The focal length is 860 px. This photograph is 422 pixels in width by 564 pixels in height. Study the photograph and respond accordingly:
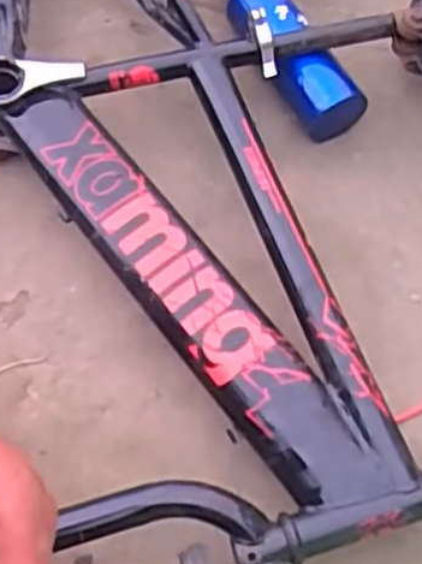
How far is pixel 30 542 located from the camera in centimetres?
22.5

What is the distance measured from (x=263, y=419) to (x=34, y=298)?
238 mm

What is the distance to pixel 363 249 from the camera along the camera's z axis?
84.1cm

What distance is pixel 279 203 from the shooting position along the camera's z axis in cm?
75.6

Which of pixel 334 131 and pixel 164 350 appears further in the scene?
pixel 334 131

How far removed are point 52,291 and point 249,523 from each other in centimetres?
26.9

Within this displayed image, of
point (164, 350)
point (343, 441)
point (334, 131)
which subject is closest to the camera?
point (343, 441)

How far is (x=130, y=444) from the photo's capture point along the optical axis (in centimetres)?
74.6

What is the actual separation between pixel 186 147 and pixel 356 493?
14.59 inches

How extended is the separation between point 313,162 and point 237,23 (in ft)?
0.62

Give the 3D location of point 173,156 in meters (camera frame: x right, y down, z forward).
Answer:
(-0.038, -0.127, 0.860)

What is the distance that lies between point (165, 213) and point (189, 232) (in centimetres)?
2.7

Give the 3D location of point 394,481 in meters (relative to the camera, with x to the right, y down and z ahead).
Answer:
(0.140, 0.150, 0.688)

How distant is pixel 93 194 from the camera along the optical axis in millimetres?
756

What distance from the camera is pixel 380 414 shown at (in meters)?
0.70

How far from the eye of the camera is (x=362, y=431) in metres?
0.70

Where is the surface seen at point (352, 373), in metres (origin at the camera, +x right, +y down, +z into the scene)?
(0.113, 0.071, 0.705)

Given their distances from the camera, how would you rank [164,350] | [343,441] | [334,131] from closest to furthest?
[343,441] → [164,350] → [334,131]

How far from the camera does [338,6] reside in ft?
3.11

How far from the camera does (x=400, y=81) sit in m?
0.92

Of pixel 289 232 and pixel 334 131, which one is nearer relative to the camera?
pixel 289 232

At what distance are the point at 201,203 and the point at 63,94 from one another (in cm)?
17.2
